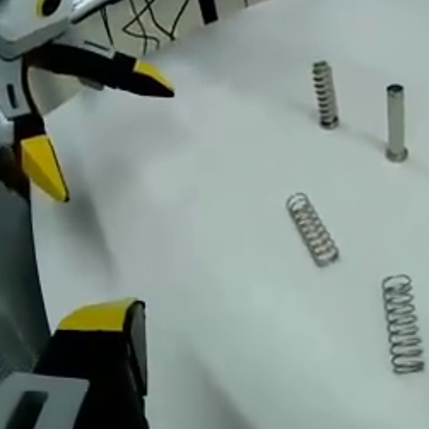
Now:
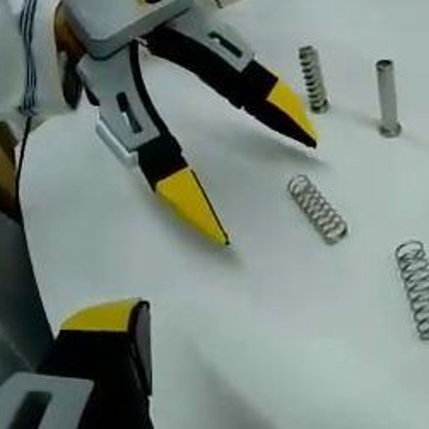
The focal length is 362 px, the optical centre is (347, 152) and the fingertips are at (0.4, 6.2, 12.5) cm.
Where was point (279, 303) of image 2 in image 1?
[267, 318]
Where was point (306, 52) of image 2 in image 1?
[320, 67]
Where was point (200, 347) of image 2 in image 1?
[196, 347]
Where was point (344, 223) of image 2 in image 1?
[336, 247]
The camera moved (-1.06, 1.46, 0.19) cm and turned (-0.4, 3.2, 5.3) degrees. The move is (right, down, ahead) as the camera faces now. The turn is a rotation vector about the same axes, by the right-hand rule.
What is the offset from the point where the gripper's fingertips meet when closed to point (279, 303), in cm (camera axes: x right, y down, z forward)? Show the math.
In image 1: (267, 318)
Lens distortion: too large to triangulate
Estimated depth ≈ 17.9 cm
Right of the camera ≈ -3.6 cm
Down from the camera ≈ 8.0 cm
From the fingertips = (right, down, depth) - fingertips = (-3.6, 8.0, 17.9) - (0.4, 6.2, 12.5) = (-4.0, 1.8, 5.4) cm
Between the fingers? no
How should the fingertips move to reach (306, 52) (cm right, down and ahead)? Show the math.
In image 1: (320, 67)
Lens distortion: too large to triangulate
Estimated depth ≈ 27.2 cm
Right of the camera ≈ -3.2 cm
Down from the camera ≈ -7.8 cm
From the fingertips = (right, down, depth) - fingertips = (-3.2, -7.8, 27.2) - (0.4, 6.2, 12.5) = (-3.6, -14.0, 14.7) cm
Between the fingers? no
